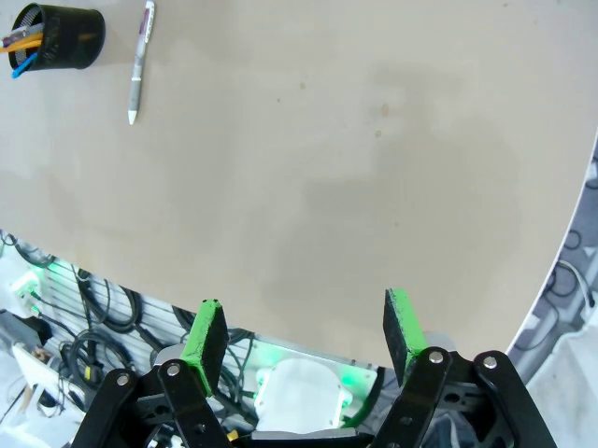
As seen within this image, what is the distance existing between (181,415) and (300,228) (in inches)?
10.87

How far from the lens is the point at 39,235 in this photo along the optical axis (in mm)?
454

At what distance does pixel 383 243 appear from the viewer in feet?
1.10

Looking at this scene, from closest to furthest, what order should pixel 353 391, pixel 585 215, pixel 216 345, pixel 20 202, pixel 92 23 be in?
pixel 216 345, pixel 92 23, pixel 20 202, pixel 353 391, pixel 585 215

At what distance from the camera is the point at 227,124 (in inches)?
12.71

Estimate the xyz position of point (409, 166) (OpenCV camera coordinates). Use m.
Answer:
(0.103, -0.061, 0.302)

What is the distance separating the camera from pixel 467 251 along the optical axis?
318 millimetres

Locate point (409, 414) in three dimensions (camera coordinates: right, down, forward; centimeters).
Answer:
(3.0, 5.0, 8.0)

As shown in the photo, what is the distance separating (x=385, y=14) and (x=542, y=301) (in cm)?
130.1

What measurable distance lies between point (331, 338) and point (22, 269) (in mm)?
813

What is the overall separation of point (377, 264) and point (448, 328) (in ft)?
0.39

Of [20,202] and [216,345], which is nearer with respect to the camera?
[216,345]

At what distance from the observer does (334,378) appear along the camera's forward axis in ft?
1.91

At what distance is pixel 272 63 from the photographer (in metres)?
0.29

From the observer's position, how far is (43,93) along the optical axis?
1.161ft

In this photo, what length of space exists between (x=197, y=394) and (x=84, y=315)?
0.82m

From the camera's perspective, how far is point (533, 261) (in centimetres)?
30.6

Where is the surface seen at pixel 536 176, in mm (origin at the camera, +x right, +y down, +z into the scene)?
(234, -54, 274)

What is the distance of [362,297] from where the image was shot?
363 millimetres

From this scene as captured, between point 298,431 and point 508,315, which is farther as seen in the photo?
point 298,431

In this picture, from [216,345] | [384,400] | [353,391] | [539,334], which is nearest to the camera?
[216,345]

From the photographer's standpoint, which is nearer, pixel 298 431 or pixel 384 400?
pixel 298 431

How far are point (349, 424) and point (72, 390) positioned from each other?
81.8cm
